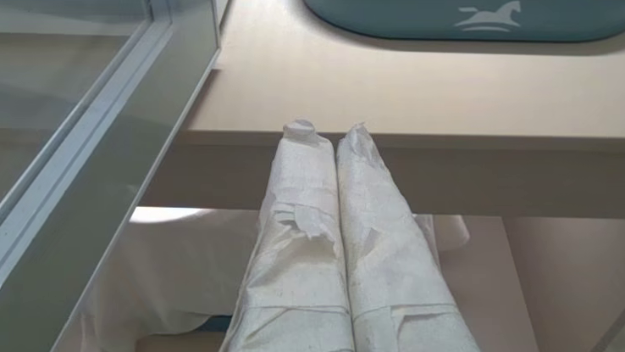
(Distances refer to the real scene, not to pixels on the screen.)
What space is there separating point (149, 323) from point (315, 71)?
1.663ft

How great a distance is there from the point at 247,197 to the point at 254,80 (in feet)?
0.331

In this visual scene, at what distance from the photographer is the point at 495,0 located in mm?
488

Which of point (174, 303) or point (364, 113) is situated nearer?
point (364, 113)

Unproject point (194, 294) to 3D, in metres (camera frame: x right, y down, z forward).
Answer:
(-0.167, 0.167, 0.761)

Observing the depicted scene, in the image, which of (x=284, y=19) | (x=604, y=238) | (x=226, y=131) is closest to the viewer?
(x=226, y=131)

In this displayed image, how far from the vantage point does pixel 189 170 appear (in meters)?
0.455

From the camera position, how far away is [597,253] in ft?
2.242

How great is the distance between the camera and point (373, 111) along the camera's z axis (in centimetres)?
44.4

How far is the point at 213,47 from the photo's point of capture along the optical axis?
1.577ft

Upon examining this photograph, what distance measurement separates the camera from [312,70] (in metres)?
0.483

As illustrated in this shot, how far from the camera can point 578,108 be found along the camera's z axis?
0.452 m

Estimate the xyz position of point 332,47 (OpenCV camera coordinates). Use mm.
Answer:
(17, -118, 510)

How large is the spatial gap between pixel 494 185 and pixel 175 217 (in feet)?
1.291

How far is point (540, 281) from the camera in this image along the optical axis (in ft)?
2.771

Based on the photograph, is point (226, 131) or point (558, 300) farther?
point (558, 300)

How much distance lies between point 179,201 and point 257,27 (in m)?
0.183

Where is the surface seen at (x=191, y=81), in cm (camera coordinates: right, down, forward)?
(-9.8, -7.6, 43.9)

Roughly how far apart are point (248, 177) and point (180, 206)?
0.076m

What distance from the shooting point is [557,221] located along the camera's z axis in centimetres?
79.2

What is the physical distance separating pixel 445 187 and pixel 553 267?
42.1 centimetres

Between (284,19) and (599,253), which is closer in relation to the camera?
(284,19)

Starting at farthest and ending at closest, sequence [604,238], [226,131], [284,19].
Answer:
[604,238], [284,19], [226,131]
